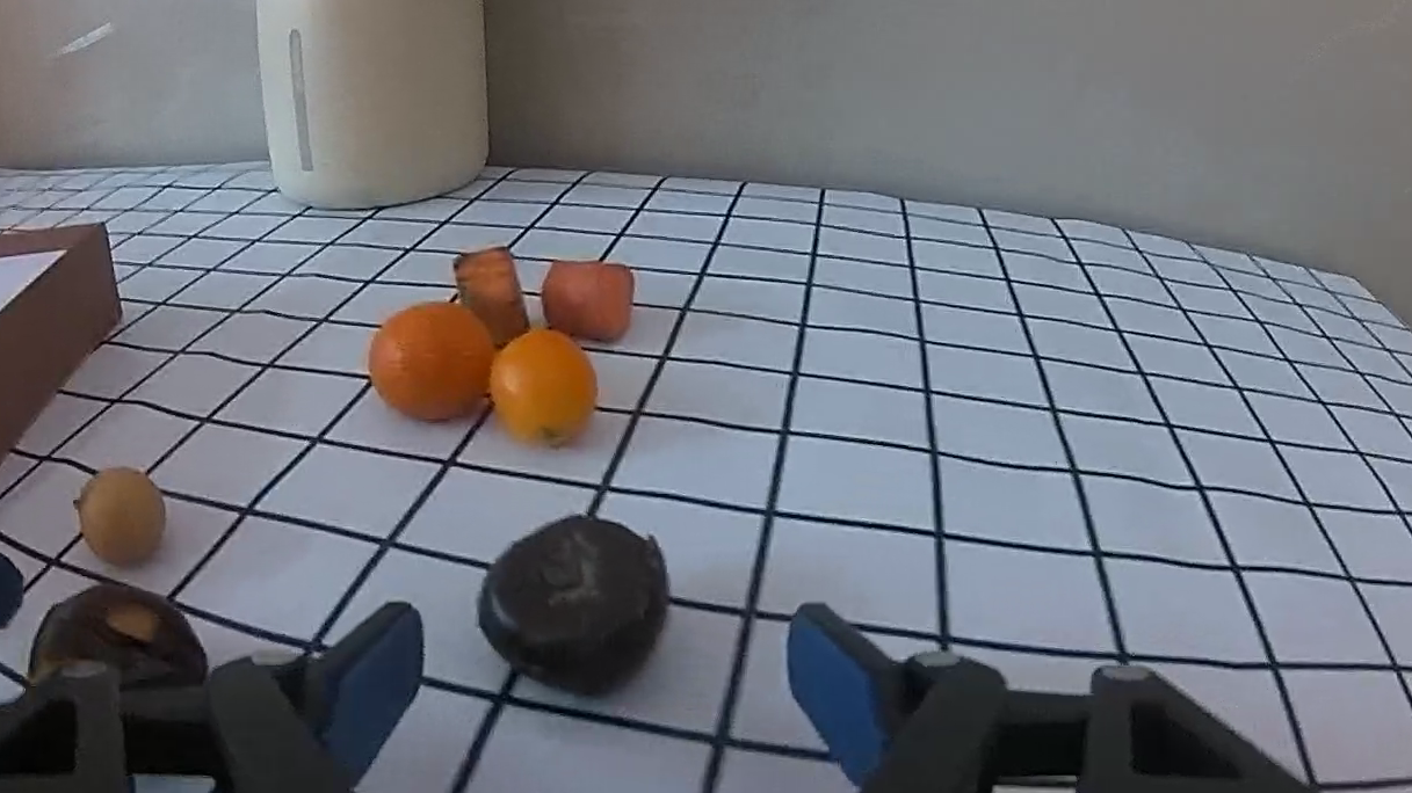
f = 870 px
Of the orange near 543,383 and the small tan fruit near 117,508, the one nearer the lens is the small tan fruit.
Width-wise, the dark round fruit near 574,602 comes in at 39 mm.
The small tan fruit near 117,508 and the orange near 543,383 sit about 127 mm from each other.
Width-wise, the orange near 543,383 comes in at 32 mm.
